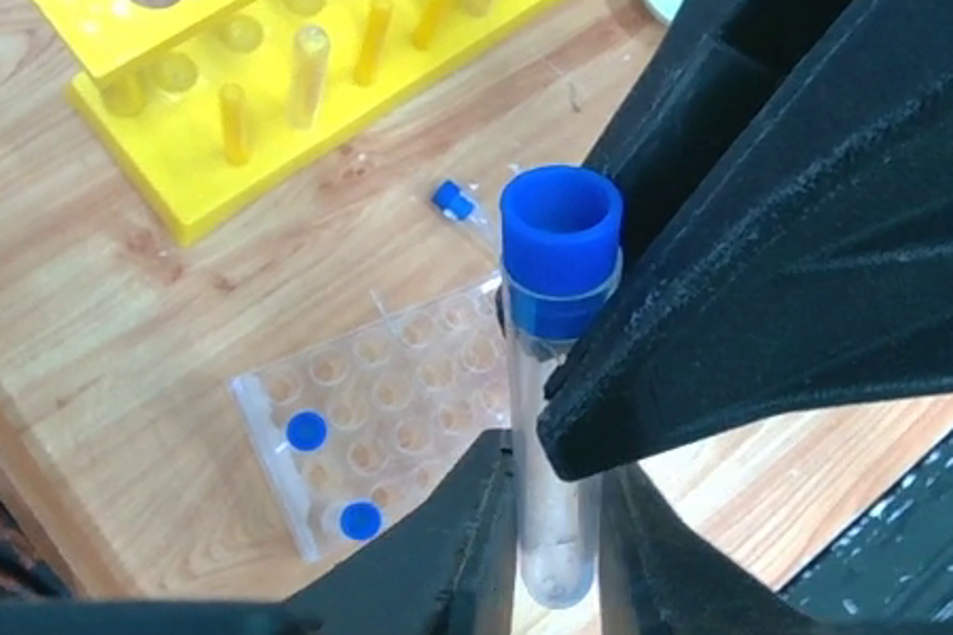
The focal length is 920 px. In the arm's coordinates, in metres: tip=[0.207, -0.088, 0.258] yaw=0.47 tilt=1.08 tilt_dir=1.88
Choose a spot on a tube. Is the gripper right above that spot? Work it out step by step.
Tube: at (560, 200)
Going straight down, the gripper lands at: (394, 490)
Error right in the picture ~ -0.016 m, ignoring height (the point only appears right of the landing spot because of the viewpoint)
Error up in the picture ~ 0.024 m
Picture right, in the arm's axes = (cos(yaw), sin(yaw)) = (cos(0.47), sin(0.47)) = (0.892, 0.453)
Picture up, in the arm's axes = (-sin(yaw), cos(yaw)) = (-0.453, 0.892)
Move = error right * picture right + error up * picture up = -0.016 * (0.892, 0.453) + 0.024 * (-0.453, 0.892) = (-0.025, 0.014) m
New position = tip + move = (0.207, -0.088) + (-0.025, 0.014) = (0.182, -0.074) m
Length of the move = sqrt((-0.025)**2 + 0.014**2) = 0.029 m
Lined up (within 0.02 m)? 0.029 >= 0.02, so no
